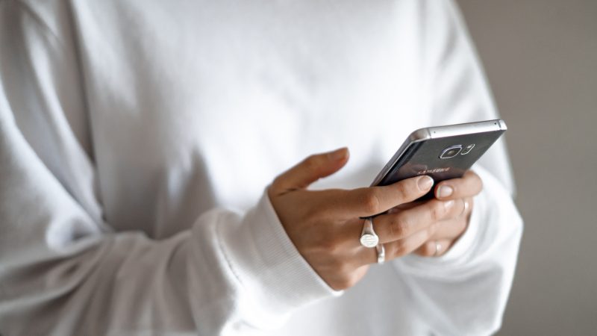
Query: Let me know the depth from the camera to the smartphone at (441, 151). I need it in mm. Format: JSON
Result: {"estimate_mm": 378}
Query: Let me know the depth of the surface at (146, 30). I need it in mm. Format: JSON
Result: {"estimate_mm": 466}
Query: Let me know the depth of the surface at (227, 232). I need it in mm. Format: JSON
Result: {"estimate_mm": 453}
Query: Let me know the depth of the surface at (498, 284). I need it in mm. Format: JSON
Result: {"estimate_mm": 539}
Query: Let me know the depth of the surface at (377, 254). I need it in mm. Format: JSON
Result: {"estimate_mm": 440}
